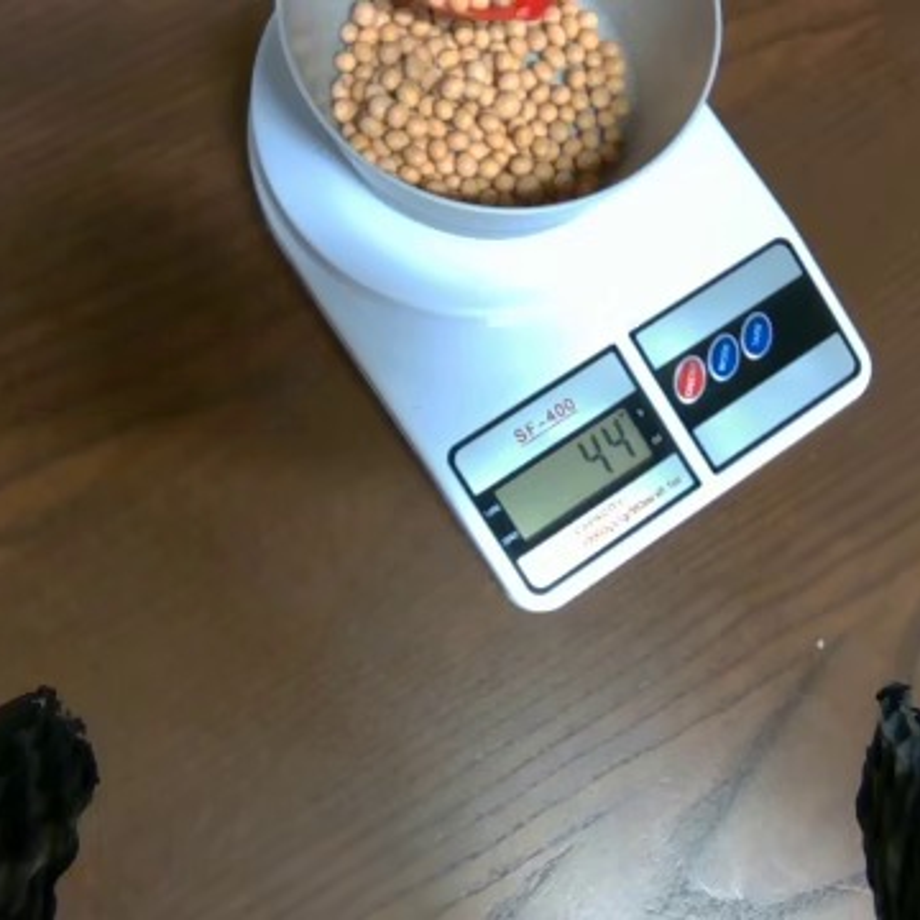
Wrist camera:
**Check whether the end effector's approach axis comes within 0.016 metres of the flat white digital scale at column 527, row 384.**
no

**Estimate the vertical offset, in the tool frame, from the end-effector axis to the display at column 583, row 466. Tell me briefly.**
Move 0.048 metres down.

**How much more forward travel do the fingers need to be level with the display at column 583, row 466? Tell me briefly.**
0.171 metres in the pointing direction.

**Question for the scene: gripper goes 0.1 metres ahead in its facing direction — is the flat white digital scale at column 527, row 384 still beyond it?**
yes

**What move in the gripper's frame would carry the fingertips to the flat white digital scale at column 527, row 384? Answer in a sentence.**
It's 0.015 metres to the right, 0.024 metres down and 0.181 metres forward.

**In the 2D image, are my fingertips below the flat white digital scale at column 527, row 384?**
Yes.

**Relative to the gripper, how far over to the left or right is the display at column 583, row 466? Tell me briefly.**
Just about 0.033 metres to the right.

